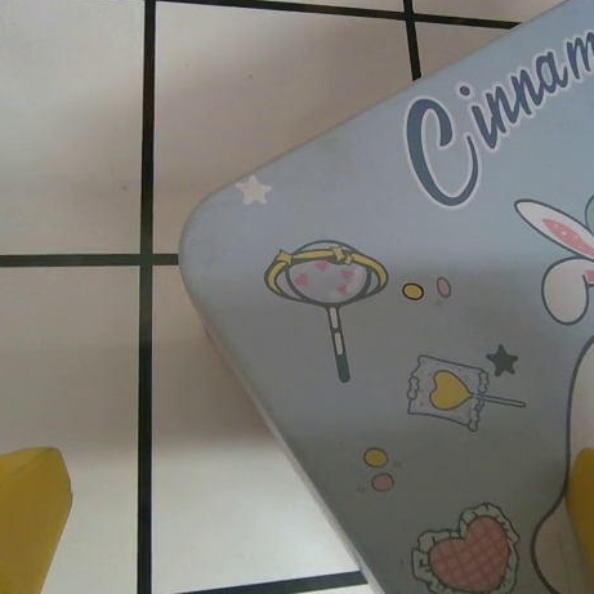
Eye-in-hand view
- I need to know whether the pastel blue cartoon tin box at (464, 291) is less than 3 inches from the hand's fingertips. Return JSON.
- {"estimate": true}
